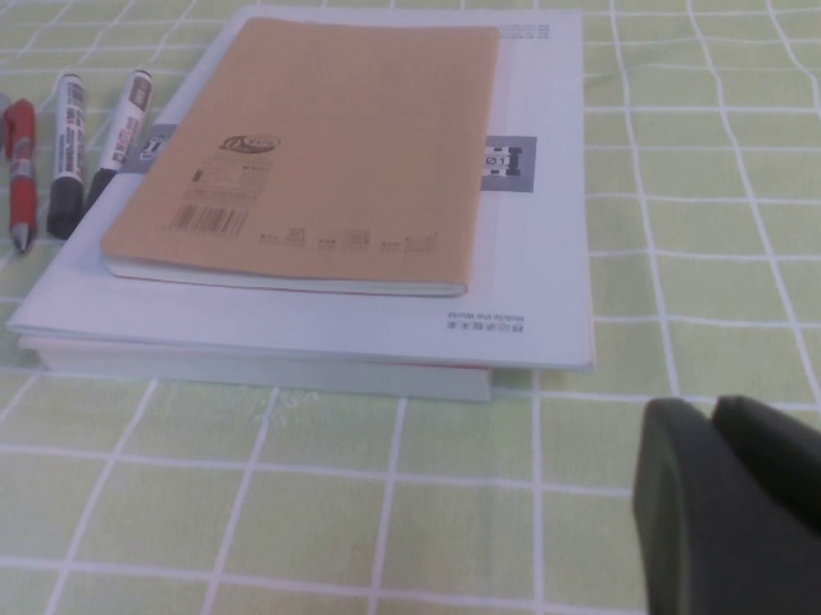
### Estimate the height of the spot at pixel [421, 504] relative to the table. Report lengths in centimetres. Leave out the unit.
0.0

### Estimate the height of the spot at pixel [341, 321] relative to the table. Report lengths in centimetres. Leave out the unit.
2.1

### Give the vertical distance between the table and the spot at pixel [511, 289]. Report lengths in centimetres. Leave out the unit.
2.1

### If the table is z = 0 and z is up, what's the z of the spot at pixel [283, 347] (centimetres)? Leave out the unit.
2.0

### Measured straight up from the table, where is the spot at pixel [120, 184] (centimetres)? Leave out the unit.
2.3

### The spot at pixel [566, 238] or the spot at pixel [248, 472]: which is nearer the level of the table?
spot at pixel [248, 472]

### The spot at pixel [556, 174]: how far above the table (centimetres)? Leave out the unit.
2.1

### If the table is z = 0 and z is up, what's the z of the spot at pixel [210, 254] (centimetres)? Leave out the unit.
3.0

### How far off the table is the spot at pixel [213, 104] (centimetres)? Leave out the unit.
3.3

